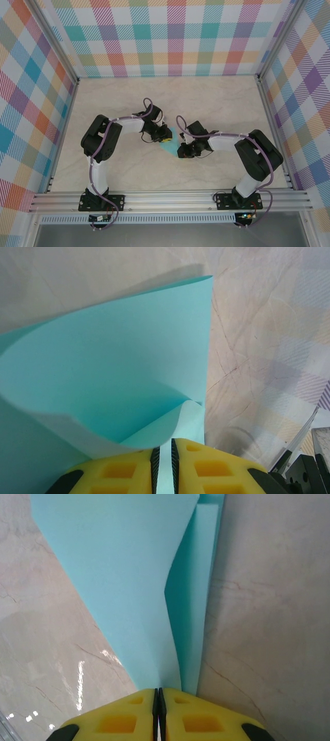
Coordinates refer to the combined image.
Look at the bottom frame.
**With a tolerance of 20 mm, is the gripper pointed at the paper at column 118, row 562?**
no

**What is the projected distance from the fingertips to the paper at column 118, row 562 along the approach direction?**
Something like 2.0 cm.

